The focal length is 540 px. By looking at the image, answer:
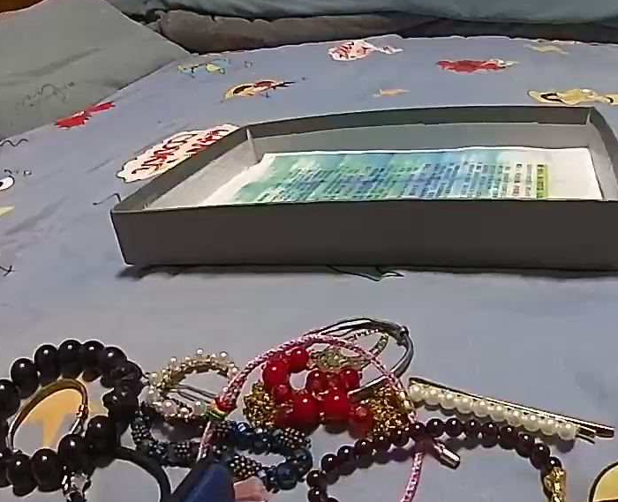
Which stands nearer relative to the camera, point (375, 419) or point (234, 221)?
point (375, 419)

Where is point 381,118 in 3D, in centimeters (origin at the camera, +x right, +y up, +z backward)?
(5.6, 10.8, -43.2)

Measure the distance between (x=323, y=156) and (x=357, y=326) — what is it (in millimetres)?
258

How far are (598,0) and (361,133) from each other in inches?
37.31

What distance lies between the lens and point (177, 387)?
216 millimetres

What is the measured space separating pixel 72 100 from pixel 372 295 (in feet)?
2.955

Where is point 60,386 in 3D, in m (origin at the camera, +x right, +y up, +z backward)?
(-0.123, -0.060, -0.238)

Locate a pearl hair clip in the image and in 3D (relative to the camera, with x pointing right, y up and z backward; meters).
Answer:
(507,412), at (0.061, -0.050, -0.155)

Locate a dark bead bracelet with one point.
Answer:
(445, 496)

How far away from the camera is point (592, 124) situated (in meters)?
0.358

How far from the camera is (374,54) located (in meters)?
0.981

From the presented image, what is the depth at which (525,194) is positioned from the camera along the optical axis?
320 mm

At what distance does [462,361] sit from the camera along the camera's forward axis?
0.189 m

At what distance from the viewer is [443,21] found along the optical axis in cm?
116.7

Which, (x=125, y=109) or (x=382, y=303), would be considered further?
(x=125, y=109)

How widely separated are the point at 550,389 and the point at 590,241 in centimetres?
9.0

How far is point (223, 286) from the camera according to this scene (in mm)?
286

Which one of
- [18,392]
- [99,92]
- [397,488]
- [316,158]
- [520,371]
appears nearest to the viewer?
[397,488]

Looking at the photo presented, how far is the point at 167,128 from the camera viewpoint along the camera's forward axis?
688 millimetres
